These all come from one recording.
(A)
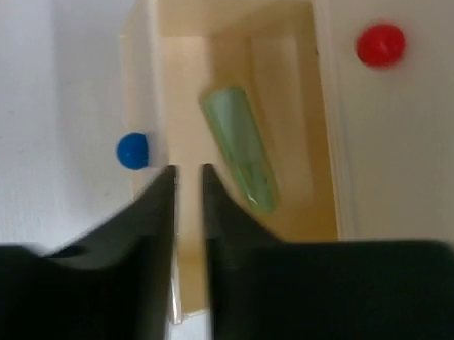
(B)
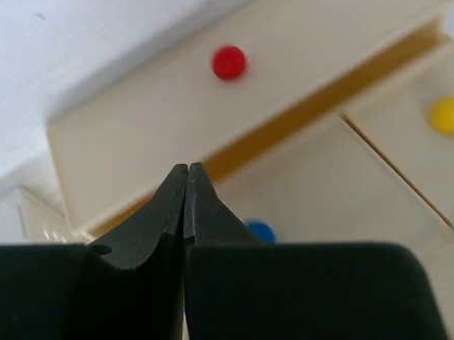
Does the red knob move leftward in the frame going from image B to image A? no
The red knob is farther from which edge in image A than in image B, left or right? left
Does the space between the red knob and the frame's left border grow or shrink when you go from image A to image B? shrink
